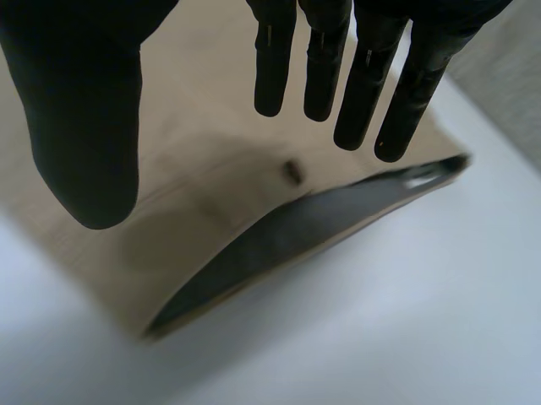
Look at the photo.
Seen from the camera, the spot at pixel x=499, y=23 lies at a depth of 57 centimetres.
Relative to the camera, the spot at pixel x=518, y=185 sits at a depth of 50 centimetres.
Seen from the camera, the spot at pixel x=521, y=110 lies at a depth of 56 centimetres.
The spot at pixel x=540, y=161 has a depth from the camera of 55 centimetres.
The spot at pixel x=504, y=113 appears at a camera distance of 58 centimetres.
The spot at pixel x=478, y=78 has a depth from the camera of 61 centimetres.
The spot at pixel x=450, y=67 lies at roughly 64 centimetres from the camera.
